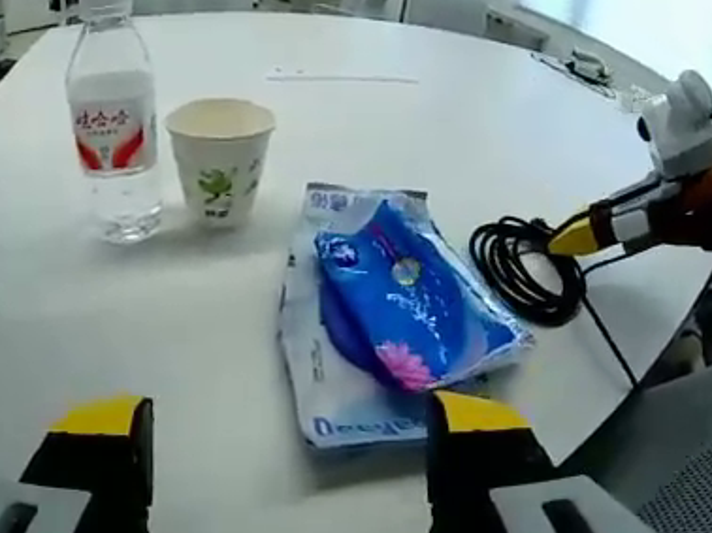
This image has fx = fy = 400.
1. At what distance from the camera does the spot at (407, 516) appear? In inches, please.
6.5 in
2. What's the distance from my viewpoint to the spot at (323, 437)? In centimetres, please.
16.4 cm
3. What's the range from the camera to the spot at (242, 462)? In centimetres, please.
16.8 cm
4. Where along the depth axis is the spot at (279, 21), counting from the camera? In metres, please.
0.864 m
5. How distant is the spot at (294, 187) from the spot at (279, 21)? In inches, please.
30.6 in
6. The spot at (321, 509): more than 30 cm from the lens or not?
Nope
